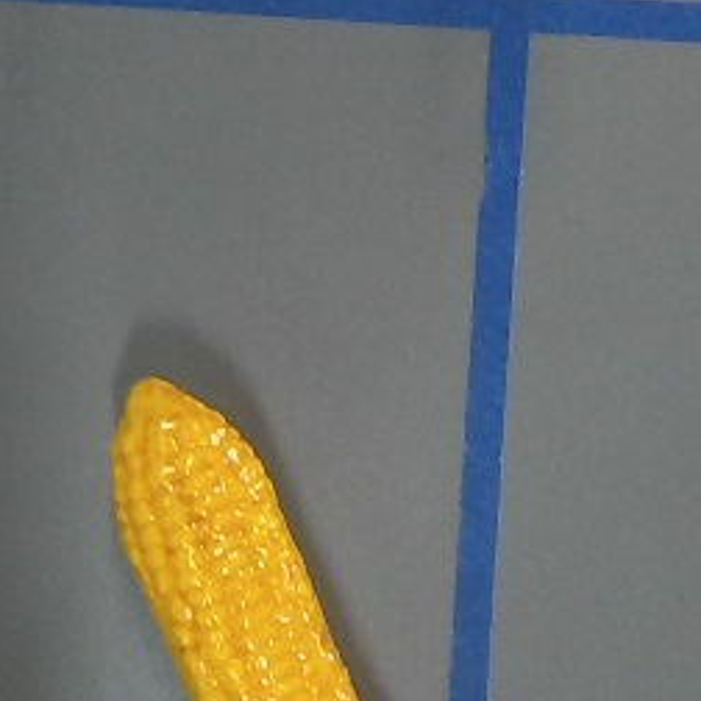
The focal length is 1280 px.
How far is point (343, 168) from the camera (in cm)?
31.9
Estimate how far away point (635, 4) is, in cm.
32.1
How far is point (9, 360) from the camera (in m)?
0.317
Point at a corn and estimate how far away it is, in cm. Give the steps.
Pixel: (268, 688)
Endpoints: (185, 688), (329, 627)
Apparent size = √((329 - 185)² + (688 - 627)²) = 156 px
Real size ≈ 3.6 cm
Distance from the camera = focal length × real size / apparent size = 1280 × 3.6 / 156 = 29.5 cm
